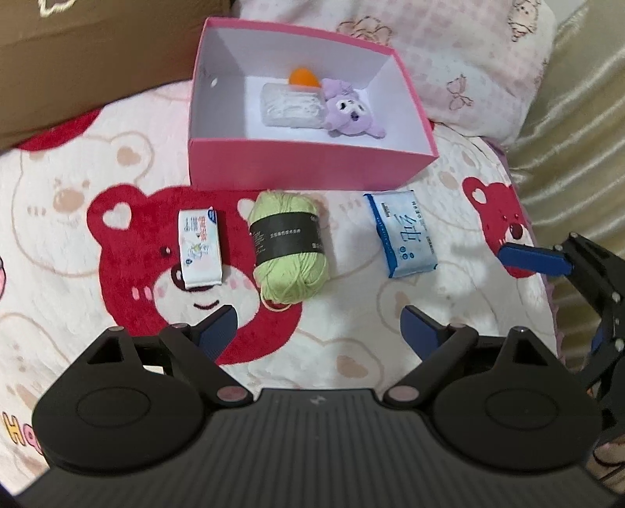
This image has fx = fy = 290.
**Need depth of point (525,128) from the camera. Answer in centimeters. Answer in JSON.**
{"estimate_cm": 71.7}

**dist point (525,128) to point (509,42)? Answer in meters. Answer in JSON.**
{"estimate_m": 0.477}

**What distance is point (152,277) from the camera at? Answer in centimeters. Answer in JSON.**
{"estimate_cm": 27.4}

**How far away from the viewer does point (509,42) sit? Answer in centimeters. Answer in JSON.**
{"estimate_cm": 36.2}

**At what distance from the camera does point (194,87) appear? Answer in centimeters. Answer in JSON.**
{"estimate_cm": 24.5}

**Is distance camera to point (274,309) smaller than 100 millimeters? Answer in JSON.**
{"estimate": false}

